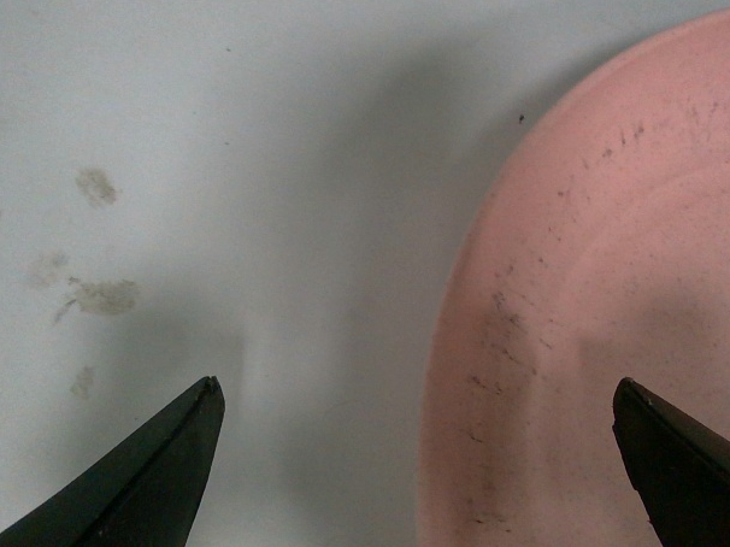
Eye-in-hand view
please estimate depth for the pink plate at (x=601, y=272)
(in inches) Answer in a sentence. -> It's about 4.8 inches away.
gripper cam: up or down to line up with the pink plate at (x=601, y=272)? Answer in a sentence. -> Move the hand up.
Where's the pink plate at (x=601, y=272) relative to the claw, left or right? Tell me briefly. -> Looks like right.
